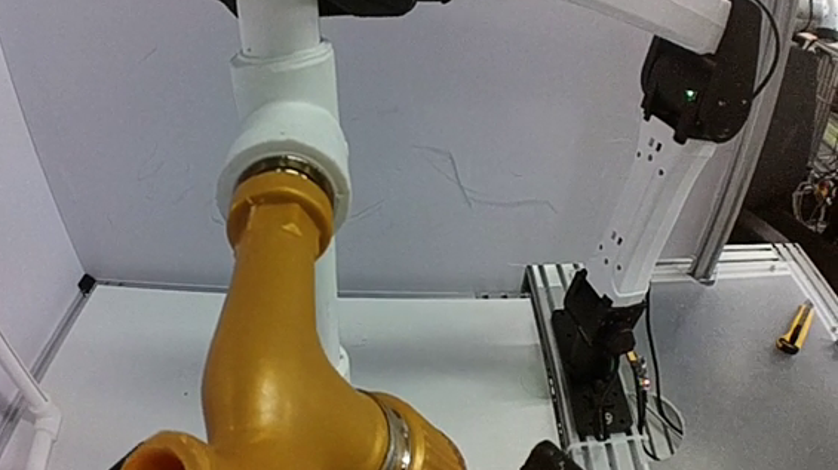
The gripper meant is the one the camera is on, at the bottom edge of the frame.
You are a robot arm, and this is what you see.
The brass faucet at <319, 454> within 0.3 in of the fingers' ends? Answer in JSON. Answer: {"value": false}
